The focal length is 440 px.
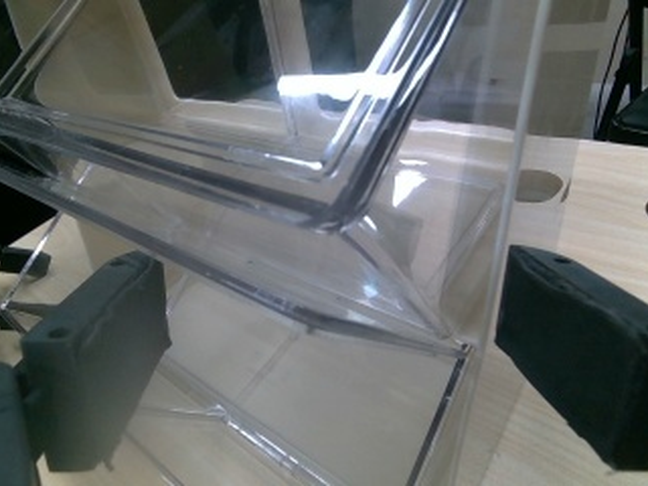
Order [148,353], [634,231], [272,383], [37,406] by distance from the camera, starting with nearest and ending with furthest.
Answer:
[37,406] < [148,353] < [272,383] < [634,231]

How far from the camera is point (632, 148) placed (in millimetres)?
402

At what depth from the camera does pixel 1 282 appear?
41.0 centimetres

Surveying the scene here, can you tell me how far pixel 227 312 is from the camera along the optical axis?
330 mm

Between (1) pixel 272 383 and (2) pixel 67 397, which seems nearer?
(2) pixel 67 397

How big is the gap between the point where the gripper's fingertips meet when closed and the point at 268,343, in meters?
0.204

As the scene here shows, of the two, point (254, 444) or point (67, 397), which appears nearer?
point (67, 397)

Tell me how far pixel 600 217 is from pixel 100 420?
14.56 inches

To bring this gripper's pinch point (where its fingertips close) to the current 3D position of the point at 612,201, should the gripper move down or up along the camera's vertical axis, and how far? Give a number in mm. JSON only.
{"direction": "up", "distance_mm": 39}

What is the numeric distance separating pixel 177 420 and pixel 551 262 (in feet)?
0.819

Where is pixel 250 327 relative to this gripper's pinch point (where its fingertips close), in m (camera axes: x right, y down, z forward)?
(-0.055, 0.055, 0.204)

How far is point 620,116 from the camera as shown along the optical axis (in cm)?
87.5

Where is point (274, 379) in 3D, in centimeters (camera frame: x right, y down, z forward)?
(-3.2, 8.7, 27.9)

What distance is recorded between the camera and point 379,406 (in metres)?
0.255

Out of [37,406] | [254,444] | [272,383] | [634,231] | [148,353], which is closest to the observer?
[37,406]

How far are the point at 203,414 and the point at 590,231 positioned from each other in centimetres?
29.9

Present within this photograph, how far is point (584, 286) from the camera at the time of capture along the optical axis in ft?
0.265

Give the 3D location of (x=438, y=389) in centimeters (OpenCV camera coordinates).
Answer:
(6.5, 8.5, 25.8)

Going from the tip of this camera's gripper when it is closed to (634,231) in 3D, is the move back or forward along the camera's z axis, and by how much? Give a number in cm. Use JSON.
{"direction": "forward", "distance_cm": 21.3}

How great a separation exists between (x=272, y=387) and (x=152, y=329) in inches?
7.97

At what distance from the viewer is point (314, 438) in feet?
0.810

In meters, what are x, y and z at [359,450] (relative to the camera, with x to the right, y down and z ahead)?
(0.019, 0.112, 0.238)

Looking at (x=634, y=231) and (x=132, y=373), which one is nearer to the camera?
(x=132, y=373)

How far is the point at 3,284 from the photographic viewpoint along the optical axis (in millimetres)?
408

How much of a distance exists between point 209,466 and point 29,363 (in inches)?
8.39

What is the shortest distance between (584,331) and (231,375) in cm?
24.6

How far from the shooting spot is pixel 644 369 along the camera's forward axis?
0.221ft
